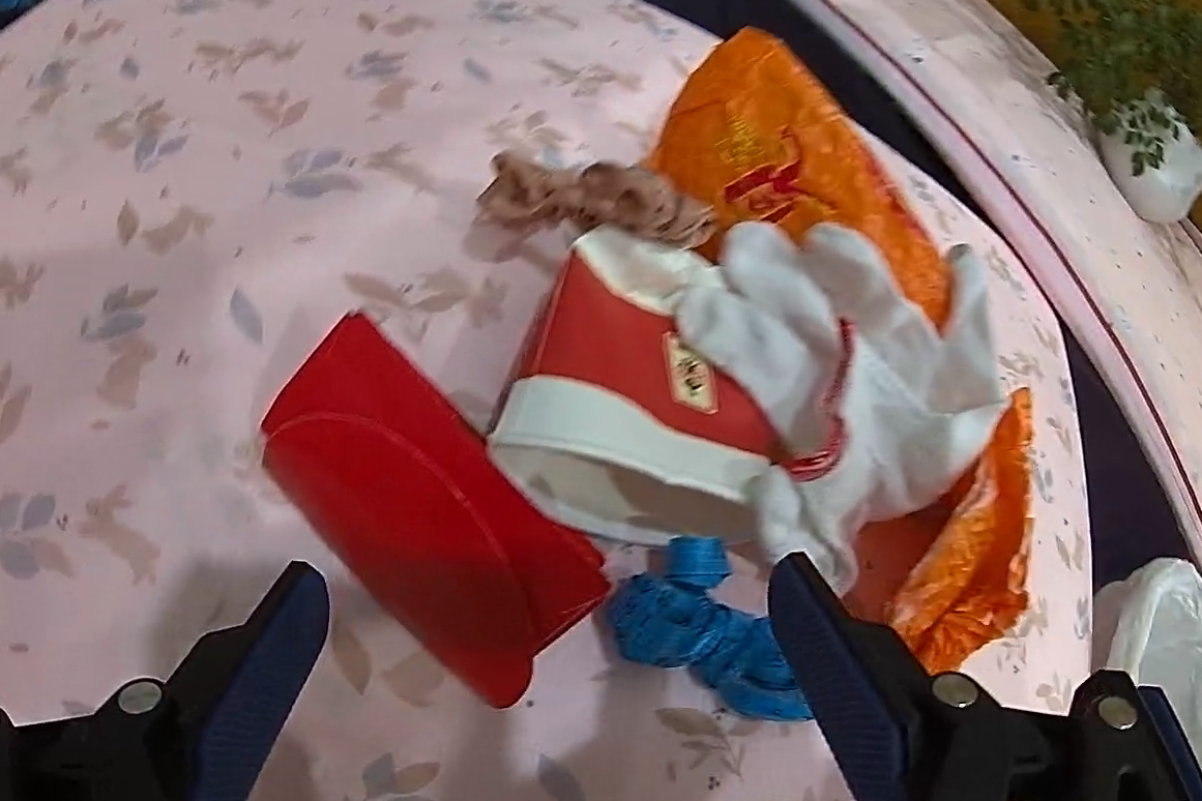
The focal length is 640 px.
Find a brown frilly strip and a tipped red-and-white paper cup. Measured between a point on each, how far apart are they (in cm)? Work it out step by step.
Brown frilly strip: pixel (594, 195), depth ≈ 18.2 cm
Tipped red-and-white paper cup: pixel (614, 377), depth ≈ 16.6 cm
Difference across the image ≈ 5.4 cm
Depth difference = 18.2 - 16.6 = 1.6 cm
Distance = sqrt(difference across the image^2 + depth difference^2) = sqrt(5.4^2 + 1.6^2) = 5.6 cm
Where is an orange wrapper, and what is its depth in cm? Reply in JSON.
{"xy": [780, 150], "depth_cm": 18.7}
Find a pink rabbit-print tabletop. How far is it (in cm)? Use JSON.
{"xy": [23, 334], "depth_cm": 15.5}
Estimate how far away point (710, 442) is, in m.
0.163
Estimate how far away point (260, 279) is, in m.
0.187
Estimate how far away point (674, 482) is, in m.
0.150
